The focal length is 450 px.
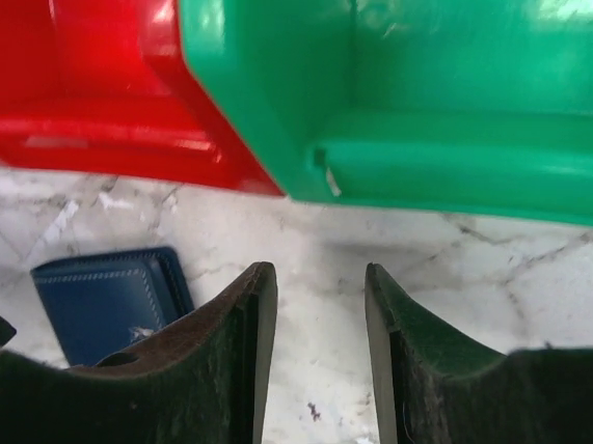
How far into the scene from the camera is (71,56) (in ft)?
0.578

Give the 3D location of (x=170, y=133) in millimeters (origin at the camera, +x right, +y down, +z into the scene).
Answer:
(-35, -25, 130)

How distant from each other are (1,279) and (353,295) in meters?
0.196

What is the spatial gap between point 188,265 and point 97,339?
0.056m

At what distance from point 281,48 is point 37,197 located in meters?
0.177

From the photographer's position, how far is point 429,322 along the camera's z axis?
9.1cm

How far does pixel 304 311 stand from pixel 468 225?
75 millimetres

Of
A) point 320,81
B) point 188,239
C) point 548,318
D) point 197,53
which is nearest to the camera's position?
point 197,53

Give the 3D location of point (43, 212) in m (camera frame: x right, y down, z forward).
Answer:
(-0.120, -0.005, 0.224)

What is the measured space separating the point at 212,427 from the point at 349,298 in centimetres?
10.5

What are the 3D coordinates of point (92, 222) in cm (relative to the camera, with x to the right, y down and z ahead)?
(-9.3, 0.0, 21.4)

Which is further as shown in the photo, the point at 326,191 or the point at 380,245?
the point at 380,245

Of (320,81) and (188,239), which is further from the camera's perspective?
(188,239)

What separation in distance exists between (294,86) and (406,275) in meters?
0.090

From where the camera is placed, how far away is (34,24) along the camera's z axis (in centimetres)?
16.8

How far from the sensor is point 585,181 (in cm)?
9.3

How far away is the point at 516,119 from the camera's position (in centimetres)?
11.5

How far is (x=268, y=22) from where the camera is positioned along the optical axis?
0.284 feet

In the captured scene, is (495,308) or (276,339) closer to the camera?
(495,308)

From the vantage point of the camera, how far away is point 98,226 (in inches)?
8.40

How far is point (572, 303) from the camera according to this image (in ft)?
0.471

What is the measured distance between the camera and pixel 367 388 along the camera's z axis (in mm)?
187

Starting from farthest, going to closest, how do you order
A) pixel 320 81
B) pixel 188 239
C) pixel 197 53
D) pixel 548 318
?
pixel 188 239 → pixel 548 318 → pixel 320 81 → pixel 197 53
